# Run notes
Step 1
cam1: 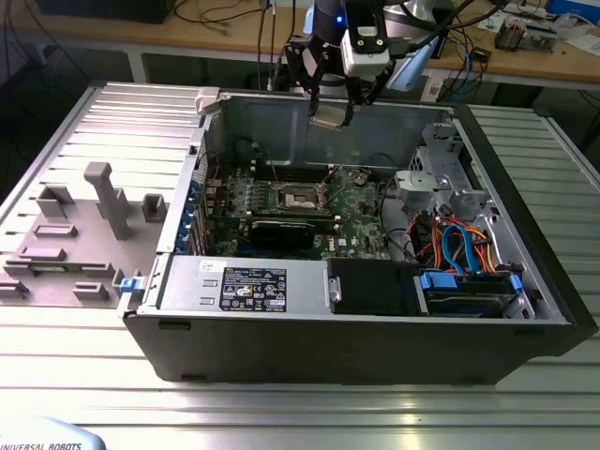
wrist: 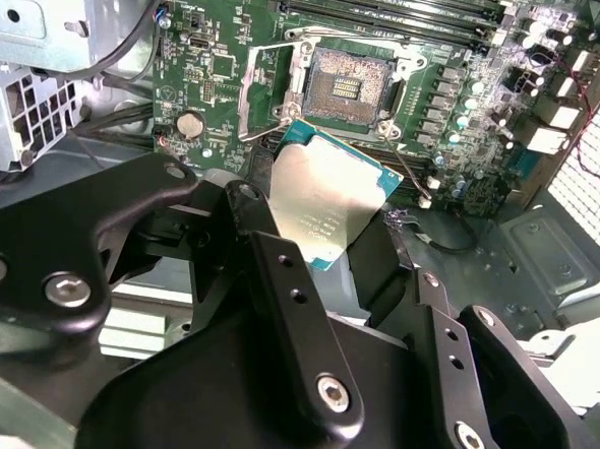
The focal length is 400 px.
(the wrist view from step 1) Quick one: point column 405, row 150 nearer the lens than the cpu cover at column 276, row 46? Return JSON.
{"value": false}
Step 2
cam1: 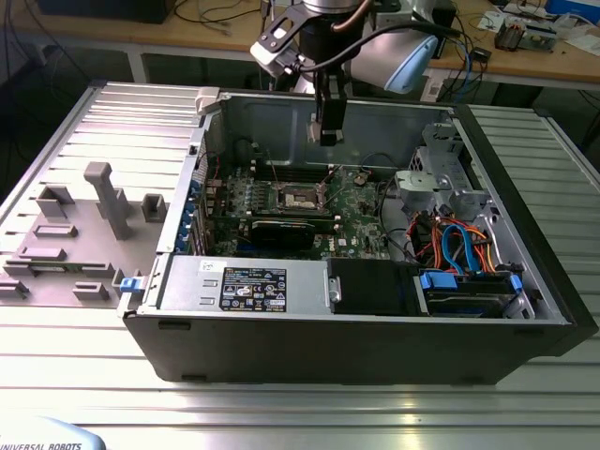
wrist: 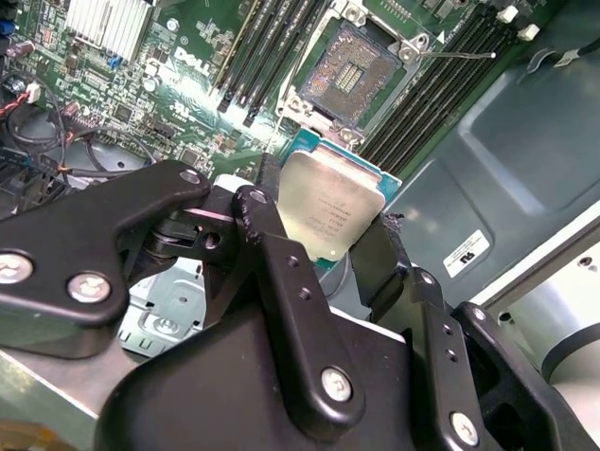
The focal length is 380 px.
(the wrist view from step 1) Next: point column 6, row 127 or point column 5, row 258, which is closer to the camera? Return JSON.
{"value": "point column 5, row 258"}
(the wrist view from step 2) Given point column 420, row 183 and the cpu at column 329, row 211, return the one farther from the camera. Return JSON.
{"value": "point column 420, row 183"}
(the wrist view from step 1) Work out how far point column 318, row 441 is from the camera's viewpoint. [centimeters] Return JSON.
{"value_cm": 5.9}
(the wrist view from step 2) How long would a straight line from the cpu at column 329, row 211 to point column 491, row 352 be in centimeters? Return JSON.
{"value_cm": 7.4}
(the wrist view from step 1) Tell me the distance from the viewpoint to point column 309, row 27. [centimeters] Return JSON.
{"value_cm": 27.3}
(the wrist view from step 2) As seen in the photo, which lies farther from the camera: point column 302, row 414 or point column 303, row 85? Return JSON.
{"value": "point column 303, row 85"}
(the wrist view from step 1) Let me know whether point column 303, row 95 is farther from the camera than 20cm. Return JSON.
{"value": true}
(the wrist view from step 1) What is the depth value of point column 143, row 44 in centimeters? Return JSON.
{"value_cm": 29.3}
